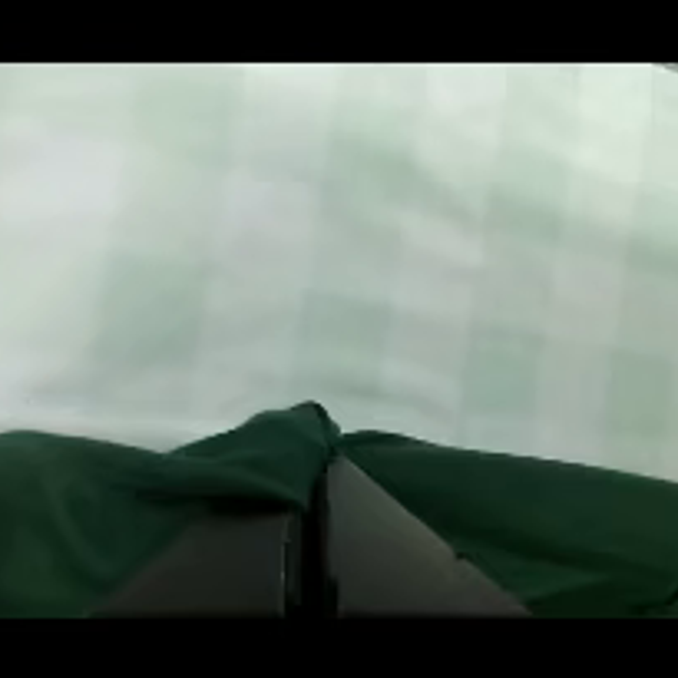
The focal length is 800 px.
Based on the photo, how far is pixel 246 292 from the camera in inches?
12.24

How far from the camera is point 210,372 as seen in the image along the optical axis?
0.30 m

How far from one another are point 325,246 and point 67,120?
0.11 m

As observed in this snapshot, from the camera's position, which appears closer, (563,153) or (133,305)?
(133,305)

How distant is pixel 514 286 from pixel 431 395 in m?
0.06

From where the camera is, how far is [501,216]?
0.36 meters

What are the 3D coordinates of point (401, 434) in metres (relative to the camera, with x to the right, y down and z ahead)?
(0.026, 0.040, 0.331)

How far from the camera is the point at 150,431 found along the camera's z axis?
293 mm

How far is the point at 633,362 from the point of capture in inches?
15.01

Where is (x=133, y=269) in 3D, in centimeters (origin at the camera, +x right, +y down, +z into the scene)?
(-7.5, -2.6, 29.1)

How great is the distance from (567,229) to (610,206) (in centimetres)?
2.7

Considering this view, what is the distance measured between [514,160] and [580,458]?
14.0cm

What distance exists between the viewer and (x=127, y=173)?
290 mm

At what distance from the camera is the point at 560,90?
1.193ft

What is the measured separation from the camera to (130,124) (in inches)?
11.44

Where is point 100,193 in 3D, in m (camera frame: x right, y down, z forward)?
(-0.086, -0.053, 0.286)

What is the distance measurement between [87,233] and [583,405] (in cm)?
23.1

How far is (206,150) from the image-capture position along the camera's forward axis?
0.989 feet

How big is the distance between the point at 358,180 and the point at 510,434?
130mm

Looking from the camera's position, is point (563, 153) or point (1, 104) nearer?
point (1, 104)
